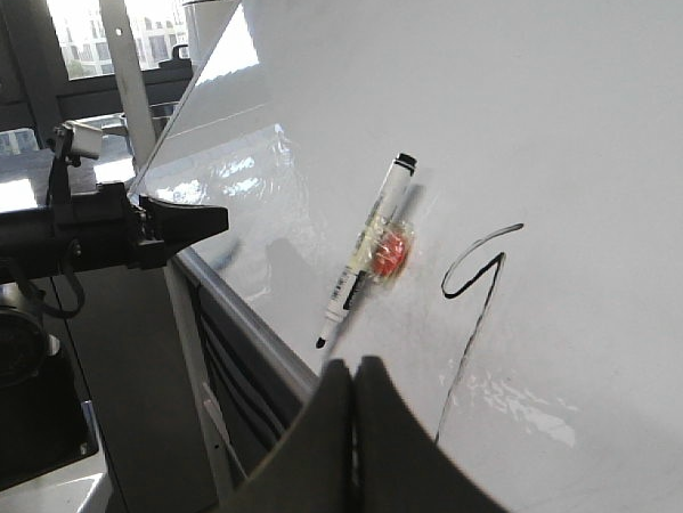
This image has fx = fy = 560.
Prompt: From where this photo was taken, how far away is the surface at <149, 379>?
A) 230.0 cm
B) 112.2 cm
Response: B

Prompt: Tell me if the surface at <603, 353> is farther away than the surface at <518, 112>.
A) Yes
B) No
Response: B

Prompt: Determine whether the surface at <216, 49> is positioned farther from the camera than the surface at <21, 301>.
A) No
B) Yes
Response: B

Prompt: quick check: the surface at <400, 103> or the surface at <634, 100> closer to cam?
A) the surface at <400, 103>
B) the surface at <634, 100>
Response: B

